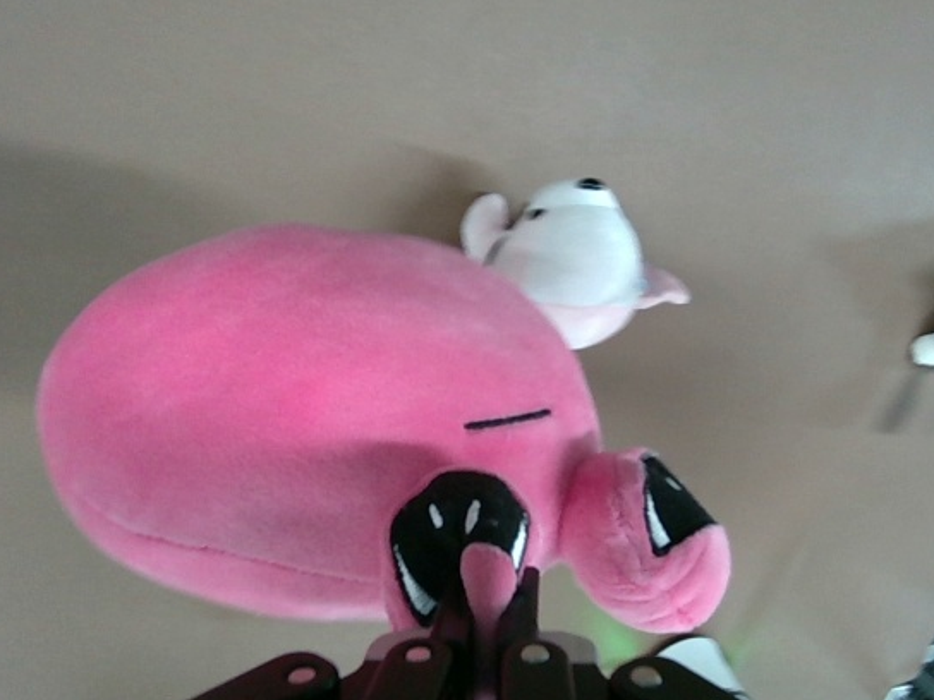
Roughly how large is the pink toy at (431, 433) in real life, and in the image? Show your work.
True size ≈ 16.4 cm
Edge pixels: (40, 396), (652, 455)
Size in the image = √((652 − 40)² + (455 − 396)²) = 615 px
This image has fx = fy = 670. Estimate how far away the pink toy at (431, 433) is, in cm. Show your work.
Depth = focal length × true size ÷ size in the image = 670 × 16.4 ÷ 615 = 17.9 cm
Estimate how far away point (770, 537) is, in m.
0.889
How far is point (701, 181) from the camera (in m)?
0.601
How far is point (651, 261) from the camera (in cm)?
61.7
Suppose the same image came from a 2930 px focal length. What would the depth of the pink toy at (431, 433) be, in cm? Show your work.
Depth = focal length × true size ÷ size in the image = 2930 × 16.4 ÷ 615 = 78.1 cm
